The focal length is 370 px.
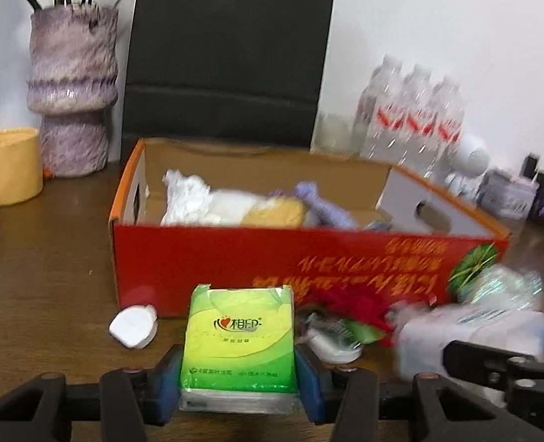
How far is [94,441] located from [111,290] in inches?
5.23

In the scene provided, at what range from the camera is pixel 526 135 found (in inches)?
27.15

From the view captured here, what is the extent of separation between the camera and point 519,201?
66.0cm

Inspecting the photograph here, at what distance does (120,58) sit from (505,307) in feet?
1.860

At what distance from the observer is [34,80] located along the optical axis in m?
0.392

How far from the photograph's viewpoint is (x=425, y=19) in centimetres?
56.1

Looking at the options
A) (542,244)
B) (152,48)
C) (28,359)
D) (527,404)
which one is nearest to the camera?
(527,404)

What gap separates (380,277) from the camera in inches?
10.37

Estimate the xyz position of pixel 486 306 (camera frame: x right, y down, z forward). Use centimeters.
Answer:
(16.4, 6.0, 24.4)

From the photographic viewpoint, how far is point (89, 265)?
0.281 meters

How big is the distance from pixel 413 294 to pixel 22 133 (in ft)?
1.593

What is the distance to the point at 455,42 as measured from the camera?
23.02 inches

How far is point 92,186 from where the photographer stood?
440 millimetres

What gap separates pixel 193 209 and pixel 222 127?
23.1 cm

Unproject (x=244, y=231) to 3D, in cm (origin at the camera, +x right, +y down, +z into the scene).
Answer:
(-1.6, 0.6, 21.7)

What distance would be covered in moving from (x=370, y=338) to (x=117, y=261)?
15.7 centimetres

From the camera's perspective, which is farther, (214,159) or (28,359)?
(214,159)

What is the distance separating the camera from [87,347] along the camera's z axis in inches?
7.89

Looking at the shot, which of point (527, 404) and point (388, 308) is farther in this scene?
point (388, 308)

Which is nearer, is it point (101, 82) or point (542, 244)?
point (101, 82)

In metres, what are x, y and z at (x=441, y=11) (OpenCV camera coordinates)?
(0.316, -0.392, 0.557)

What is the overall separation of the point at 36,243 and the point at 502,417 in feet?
1.178

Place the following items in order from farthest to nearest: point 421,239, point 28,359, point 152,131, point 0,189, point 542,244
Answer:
point 542,244 → point 152,131 → point 0,189 → point 421,239 → point 28,359
